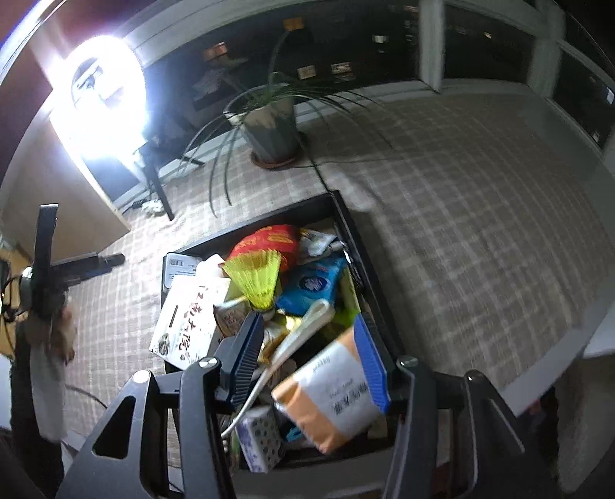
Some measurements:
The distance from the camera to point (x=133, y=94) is 26.0 cm.
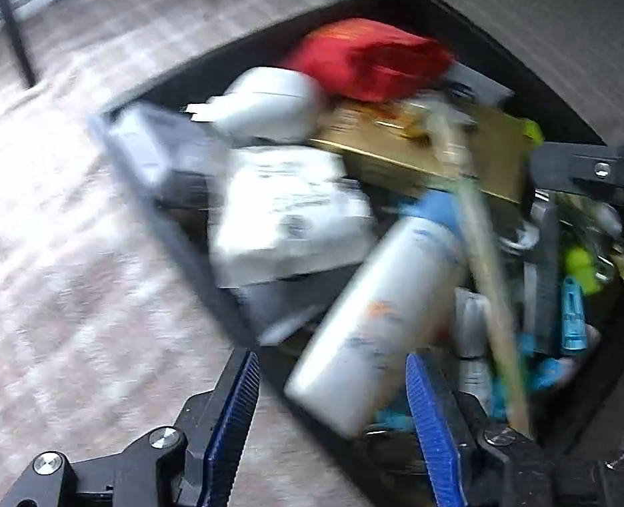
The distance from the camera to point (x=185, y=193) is 20.9 cm.
